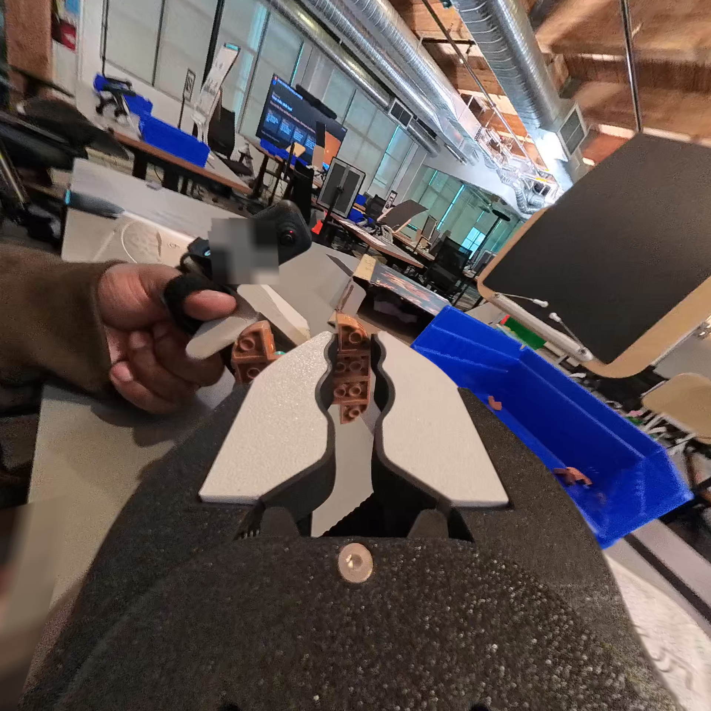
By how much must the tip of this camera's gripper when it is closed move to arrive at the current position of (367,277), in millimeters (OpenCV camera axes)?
(23, -141, 429)

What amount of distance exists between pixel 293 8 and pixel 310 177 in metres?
4.853

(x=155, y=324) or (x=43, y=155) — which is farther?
(x=43, y=155)

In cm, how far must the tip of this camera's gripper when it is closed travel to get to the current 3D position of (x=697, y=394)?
191.0

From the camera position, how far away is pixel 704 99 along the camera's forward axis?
3.059 metres

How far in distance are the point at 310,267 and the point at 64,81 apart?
226.73 inches

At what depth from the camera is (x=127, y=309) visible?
19.1 centimetres

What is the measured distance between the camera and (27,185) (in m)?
1.564

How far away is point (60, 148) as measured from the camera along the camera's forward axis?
45.2 cm

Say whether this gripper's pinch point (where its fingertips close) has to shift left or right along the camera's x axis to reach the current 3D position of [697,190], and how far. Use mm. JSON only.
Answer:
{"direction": "right", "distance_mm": 588}

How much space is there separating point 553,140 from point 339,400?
5.118 m

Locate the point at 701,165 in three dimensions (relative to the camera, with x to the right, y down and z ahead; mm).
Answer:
(614, -337, 529)

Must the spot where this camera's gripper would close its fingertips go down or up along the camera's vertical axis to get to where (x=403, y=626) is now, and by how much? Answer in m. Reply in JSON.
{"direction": "down", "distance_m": 0.048}

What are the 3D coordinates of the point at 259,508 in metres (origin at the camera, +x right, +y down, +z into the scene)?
(-0.020, 0.032, 0.063)

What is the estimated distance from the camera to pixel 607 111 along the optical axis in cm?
367.6

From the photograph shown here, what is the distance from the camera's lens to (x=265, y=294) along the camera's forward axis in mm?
165

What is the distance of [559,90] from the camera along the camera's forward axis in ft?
12.994

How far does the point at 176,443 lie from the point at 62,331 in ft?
0.333

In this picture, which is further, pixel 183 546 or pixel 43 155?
pixel 43 155

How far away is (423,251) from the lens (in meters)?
4.790

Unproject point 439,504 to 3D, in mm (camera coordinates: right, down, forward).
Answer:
(18, 32, 64)

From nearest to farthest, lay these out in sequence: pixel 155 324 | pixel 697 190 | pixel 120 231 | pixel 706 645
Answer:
1. pixel 155 324
2. pixel 706 645
3. pixel 120 231
4. pixel 697 190

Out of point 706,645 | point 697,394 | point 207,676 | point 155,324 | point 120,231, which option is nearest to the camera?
point 207,676

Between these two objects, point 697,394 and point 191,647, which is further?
point 697,394

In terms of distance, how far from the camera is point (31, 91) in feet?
5.664

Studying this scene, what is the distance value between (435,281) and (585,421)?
4108 mm

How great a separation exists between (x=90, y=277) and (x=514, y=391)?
0.536 meters
